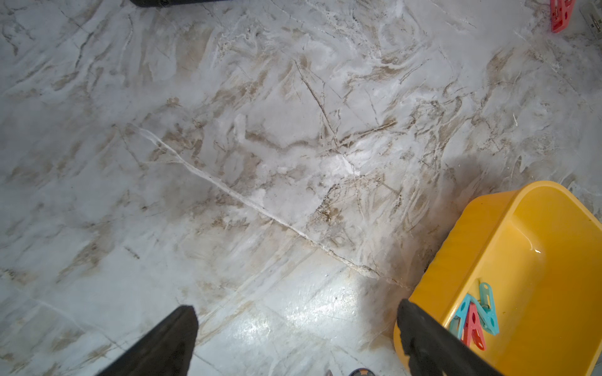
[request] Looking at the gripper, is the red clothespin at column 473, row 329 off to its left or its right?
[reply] Right, I think.
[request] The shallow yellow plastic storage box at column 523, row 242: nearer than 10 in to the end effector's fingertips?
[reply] nope
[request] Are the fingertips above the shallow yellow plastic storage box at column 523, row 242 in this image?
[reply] Nope.
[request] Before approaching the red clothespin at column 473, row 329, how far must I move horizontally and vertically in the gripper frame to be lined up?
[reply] Shift 0.21 m right and 0.16 m down.
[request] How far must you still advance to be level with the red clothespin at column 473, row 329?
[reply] Close to 0.09 m.
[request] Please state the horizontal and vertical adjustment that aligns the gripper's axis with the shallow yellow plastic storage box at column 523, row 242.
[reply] Go 0.30 m right and 0.09 m down.
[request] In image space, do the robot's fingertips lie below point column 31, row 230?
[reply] Yep.
